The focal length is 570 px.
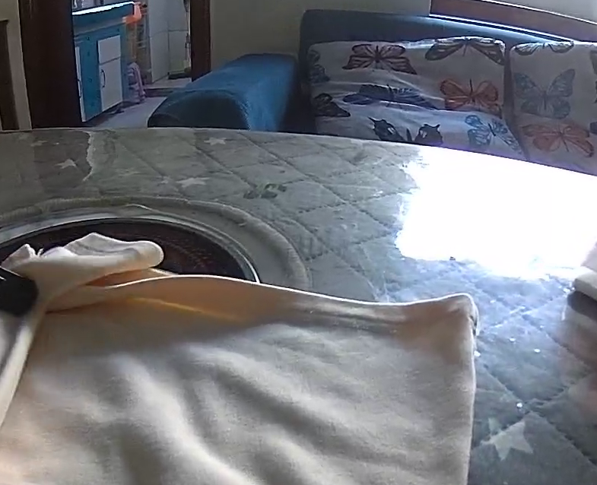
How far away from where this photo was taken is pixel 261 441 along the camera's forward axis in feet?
0.671

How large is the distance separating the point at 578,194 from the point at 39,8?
2398mm

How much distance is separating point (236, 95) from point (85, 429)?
1.178 meters

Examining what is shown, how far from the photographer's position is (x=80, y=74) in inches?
114.33

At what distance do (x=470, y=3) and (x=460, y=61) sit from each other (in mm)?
528

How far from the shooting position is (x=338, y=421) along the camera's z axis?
8.44 inches

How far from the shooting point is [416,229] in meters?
0.384

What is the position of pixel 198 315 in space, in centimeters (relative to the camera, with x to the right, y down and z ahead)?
(-5.1, 3.6, 28.5)

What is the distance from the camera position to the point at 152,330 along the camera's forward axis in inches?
10.80

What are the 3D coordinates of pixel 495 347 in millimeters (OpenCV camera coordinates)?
(99, 50, 268)

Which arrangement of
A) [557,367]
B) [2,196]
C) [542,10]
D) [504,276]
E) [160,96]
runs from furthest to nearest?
1. [160,96]
2. [542,10]
3. [2,196]
4. [504,276]
5. [557,367]

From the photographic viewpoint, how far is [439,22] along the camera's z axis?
1736 mm

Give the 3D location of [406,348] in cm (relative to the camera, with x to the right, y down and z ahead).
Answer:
(5.0, 4.9, 25.6)

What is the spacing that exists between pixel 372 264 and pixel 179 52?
4.402 m

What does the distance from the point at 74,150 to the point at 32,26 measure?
6.710 ft

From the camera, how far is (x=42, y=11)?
2176mm

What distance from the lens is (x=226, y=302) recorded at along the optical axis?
0.286m

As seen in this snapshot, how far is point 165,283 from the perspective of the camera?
289 mm

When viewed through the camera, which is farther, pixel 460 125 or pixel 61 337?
pixel 460 125

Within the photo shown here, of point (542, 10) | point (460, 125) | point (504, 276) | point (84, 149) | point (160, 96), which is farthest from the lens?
point (160, 96)

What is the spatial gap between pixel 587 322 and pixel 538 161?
1.417 metres

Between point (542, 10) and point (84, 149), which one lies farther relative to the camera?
point (542, 10)

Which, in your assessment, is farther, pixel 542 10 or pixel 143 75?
pixel 143 75
